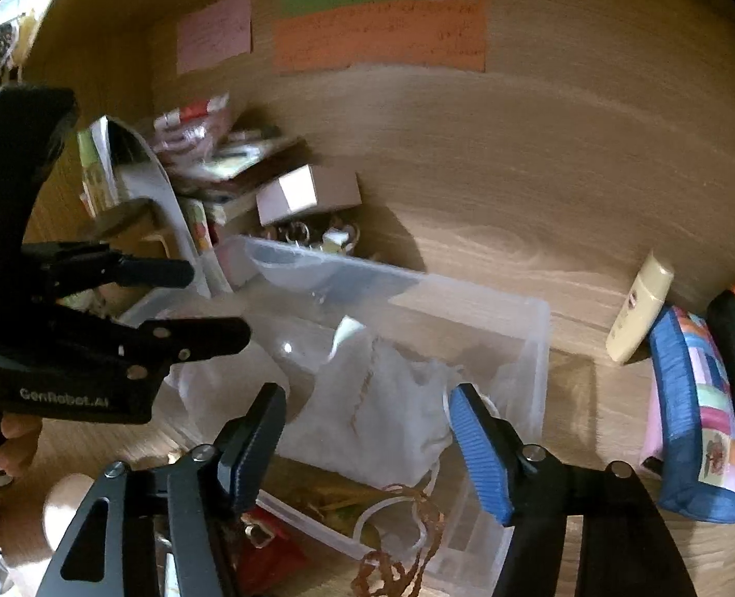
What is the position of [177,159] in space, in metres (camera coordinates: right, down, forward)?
(-0.177, -0.132, 0.238)

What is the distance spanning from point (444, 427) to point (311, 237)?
0.194 m

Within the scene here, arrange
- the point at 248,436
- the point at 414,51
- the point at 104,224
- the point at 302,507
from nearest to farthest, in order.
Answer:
the point at 248,436, the point at 302,507, the point at 414,51, the point at 104,224

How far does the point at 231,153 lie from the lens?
246mm

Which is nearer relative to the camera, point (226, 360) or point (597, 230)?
point (226, 360)

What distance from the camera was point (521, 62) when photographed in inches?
6.48

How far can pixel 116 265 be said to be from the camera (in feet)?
0.456

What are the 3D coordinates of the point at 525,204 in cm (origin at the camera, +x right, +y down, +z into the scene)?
(12.9, -7.7, 22.9)

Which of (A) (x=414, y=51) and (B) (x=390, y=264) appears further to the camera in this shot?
(B) (x=390, y=264)

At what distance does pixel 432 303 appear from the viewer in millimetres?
201

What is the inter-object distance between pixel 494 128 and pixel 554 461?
0.229 metres

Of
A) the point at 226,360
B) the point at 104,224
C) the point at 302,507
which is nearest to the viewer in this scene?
the point at 302,507

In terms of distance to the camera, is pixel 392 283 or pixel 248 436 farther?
pixel 392 283

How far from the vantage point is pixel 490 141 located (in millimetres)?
215

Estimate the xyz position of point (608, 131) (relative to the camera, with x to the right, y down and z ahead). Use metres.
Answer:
(0.178, -0.127, 0.161)

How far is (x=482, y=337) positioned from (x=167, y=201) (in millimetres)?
282

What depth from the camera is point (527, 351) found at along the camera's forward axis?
173 millimetres

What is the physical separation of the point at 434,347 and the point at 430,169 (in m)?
0.148

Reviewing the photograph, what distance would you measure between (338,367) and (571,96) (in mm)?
251

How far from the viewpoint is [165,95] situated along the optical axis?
307 millimetres

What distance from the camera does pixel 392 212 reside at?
291 millimetres

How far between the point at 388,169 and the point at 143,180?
0.239 metres

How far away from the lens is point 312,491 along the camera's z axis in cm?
14.2
